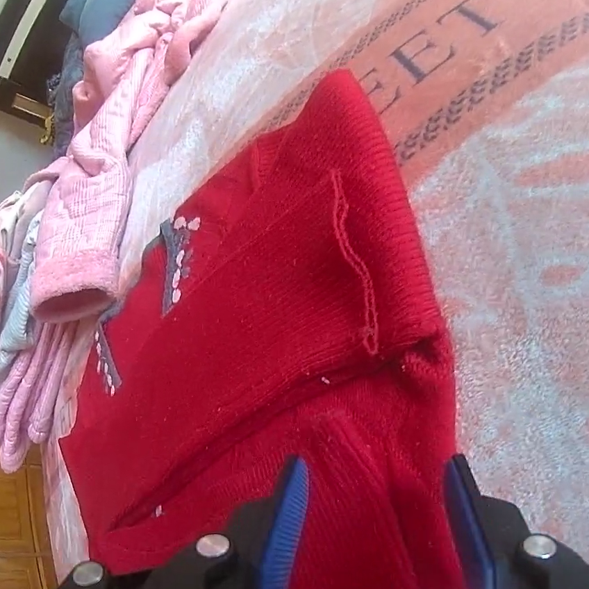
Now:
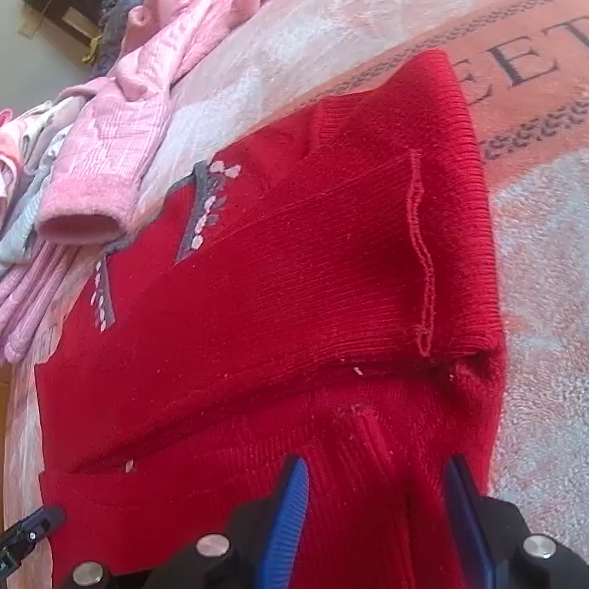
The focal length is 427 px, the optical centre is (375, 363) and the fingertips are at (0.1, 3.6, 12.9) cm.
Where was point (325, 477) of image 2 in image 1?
[317, 481]
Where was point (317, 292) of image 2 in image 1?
[279, 318]
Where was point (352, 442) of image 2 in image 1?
[332, 442]
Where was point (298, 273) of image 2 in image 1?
[261, 305]
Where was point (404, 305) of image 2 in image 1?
[351, 313]
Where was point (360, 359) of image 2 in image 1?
[323, 369]
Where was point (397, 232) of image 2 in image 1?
[332, 249]
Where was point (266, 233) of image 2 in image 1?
[229, 275]
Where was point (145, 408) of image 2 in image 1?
[160, 455]
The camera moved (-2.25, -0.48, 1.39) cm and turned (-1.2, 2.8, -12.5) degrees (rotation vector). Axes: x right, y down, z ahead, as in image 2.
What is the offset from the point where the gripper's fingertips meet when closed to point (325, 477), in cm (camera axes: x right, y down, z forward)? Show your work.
In image 1: (317, 481)
Lens distortion: small
Without the rotation = (317, 481) rotated by (1.2, -2.8, 12.5) degrees = (273, 455)
Shift in x = 273 - 325 = -52 px
Pixels from centre = 273 - 375 = -102 px
Depth = (focal length · move right - pixels from centre · move ahead) / shift = (427 · (-2.25) - (-102) · 1.39) / (-52) = (-960.75 - (-141.78)) / (-52) = -818.97 / (-52) = 15.7 cm
Right of the camera = (x - centre x) · depth / focal length = (325 - 375) · 15.7 / 427 = -1.8 cm
Down from the camera = (y - centre y) · depth / focal length = (477 - 363) · 15.7 / 427 = 4.2 cm
From the fingertips = (right, down, depth) - fingertips = (-1.8, 4.2, 15.7) - (0.1, 3.6, 12.9) = (-1.9, 0.6, 2.8) cm
Would the fingertips close on that exact spot? no
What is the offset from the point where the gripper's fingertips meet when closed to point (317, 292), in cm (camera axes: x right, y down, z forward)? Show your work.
In image 1: (279, 318)
Lens distortion: small
Without the rotation = (279, 318) rotated by (1.2, -2.8, 12.5) degrees = (270, 286)
Shift in x = 270 - 317 = -47 px
Pixels from centre = 270 - 375 = -105 px
Depth = (focal length · move right - pixels from centre · move ahead) / shift = (427 · (-2.25) - (-105) · 1.39) / (-47) = (-960.75 - (-145.95)) / (-47) = -814.8 / (-47) = 17.3 cm
Right of the camera = (x - centre x) · depth / focal length = (317 - 375) · 17.3 / 427 = -2.3 cm
Down from the camera = (y - centre y) · depth / focal length = (292 - 363) · 17.3 / 427 = -2.9 cm
From the fingertips = (right, down, depth) - fingertips = (-2.3, -2.9, 17.3) - (0.1, 3.6, 12.9) = (-2.4, -6.5, 4.4) cm
Would the fingertips close on that exact spot? no
